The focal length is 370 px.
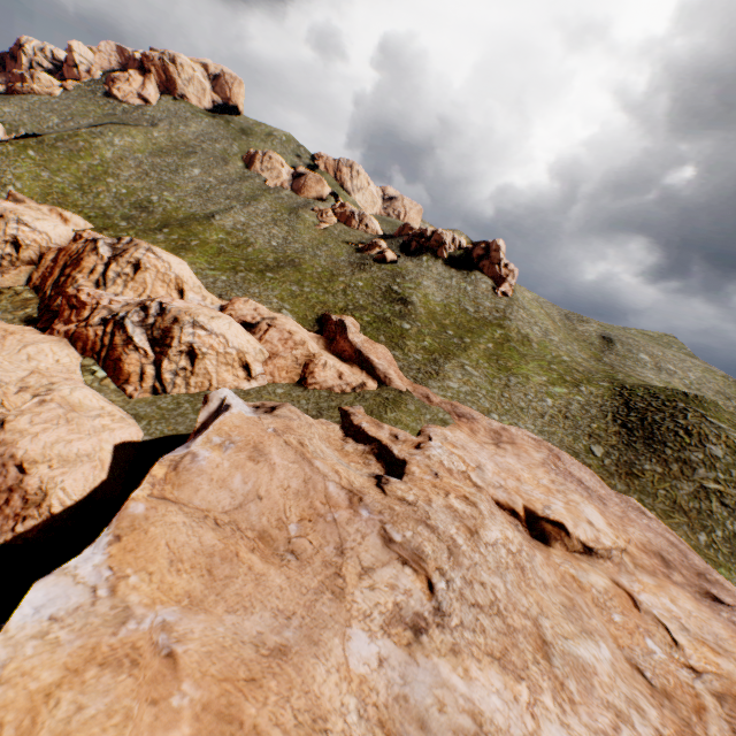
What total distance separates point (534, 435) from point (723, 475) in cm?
1705

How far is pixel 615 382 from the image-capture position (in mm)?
50000

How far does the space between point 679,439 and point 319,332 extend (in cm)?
4030

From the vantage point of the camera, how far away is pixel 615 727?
13641 millimetres

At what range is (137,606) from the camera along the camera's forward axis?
11.8m

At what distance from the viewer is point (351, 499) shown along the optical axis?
18844mm

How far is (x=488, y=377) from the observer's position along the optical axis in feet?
145

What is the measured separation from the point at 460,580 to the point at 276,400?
22.6 metres

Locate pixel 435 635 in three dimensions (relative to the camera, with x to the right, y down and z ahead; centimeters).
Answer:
(250, 994, 1368)

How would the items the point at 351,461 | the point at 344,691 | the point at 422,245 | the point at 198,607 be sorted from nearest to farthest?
the point at 344,691
the point at 198,607
the point at 351,461
the point at 422,245

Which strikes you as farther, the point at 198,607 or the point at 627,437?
the point at 627,437

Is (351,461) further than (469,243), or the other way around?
(469,243)

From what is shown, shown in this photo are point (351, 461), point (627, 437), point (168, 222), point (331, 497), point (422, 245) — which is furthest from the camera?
point (422, 245)

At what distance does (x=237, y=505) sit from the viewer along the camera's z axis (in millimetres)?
17547

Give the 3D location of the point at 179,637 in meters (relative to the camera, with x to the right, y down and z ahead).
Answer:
(-5.65, 8.11, 11.06)

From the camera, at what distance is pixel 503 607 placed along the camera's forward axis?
15969 mm

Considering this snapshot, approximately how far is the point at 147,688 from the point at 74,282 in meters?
42.0

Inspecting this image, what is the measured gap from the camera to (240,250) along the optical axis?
63.8 meters

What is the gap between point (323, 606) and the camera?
13617mm

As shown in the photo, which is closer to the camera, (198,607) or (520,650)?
(198,607)

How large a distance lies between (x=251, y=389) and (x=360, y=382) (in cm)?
1065

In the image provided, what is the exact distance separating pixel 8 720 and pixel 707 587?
33102 millimetres

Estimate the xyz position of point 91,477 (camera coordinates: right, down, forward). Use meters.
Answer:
(-16.53, 6.57, 22.00)
